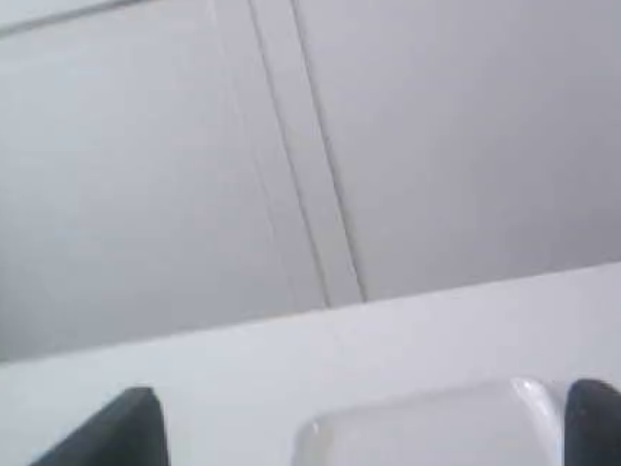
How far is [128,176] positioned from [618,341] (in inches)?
36.46

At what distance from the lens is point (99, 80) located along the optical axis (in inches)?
48.40

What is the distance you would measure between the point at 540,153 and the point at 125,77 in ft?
2.260

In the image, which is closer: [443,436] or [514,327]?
[443,436]

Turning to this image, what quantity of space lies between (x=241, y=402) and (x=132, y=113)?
744mm

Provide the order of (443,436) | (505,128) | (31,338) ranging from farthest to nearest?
1. (31,338)
2. (505,128)
3. (443,436)

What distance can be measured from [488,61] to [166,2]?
0.517 metres

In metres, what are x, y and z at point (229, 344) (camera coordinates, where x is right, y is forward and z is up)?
(-0.083, 0.749, -0.116)

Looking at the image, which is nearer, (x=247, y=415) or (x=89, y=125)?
(x=247, y=415)

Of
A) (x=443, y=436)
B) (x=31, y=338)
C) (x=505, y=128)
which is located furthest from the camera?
(x=31, y=338)

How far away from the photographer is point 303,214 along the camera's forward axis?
122.8 cm

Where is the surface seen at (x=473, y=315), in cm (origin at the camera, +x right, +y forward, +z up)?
(15.5, 66.9, -7.9)

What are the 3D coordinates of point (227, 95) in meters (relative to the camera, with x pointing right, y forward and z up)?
(-0.136, 1.193, 0.227)

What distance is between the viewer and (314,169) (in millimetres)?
1199

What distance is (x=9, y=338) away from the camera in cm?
142.3

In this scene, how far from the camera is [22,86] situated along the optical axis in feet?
4.128

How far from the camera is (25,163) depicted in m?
1.301

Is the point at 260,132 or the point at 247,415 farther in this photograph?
the point at 260,132

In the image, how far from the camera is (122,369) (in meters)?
0.762

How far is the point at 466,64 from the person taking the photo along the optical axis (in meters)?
1.098

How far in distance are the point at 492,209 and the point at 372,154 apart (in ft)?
0.711

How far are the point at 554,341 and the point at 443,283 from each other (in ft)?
2.057

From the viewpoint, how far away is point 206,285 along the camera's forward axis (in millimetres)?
1304
